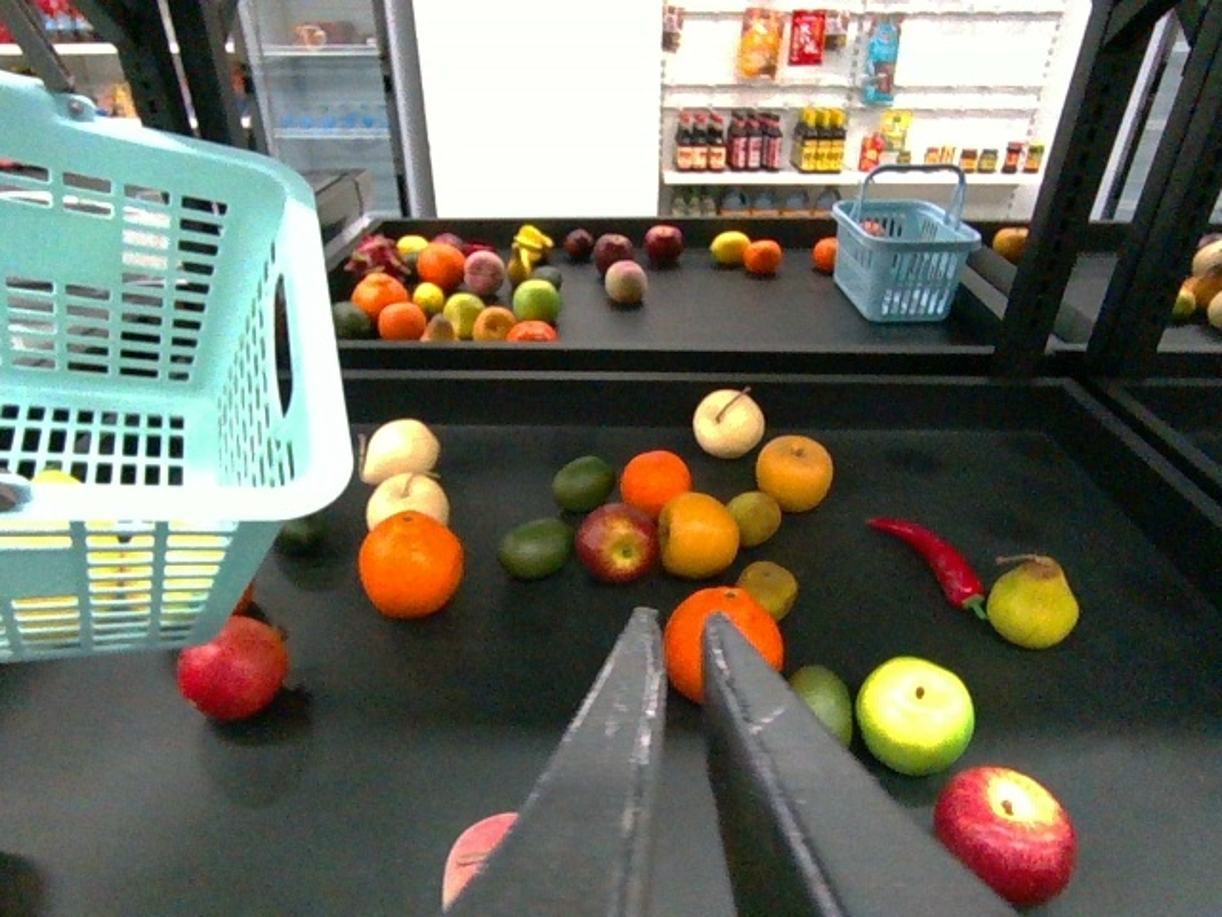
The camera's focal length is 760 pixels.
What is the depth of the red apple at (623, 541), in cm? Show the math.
Actual size: about 7.8 cm
Edges: (577, 549), (657, 536)
Apparent size = sqrt((657 - 577)^2 + (549 - 536)^2) = 81 px
Distance from the camera = focal length * actual size / apparent size = 760 * 7.8 / 81 = 73.2 cm
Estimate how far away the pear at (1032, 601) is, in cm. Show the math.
Actual size: about 8.4 cm
Edges: (1032, 554), (1032, 648)
Apparent size = 648 - 554 = 94 px
Distance from the camera = focal length * actual size / apparent size = 760 * 8.4 / 94 = 67.9 cm
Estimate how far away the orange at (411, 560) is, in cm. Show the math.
Actual size: about 9.8 cm
Edges: (411, 511), (411, 618)
Apparent size = 618 - 511 = 107 px
Distance from the camera = focal length * actual size / apparent size = 760 * 9.8 / 107 = 69.6 cm
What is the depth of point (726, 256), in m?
1.671
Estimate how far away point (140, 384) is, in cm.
54.7
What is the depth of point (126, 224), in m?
0.468
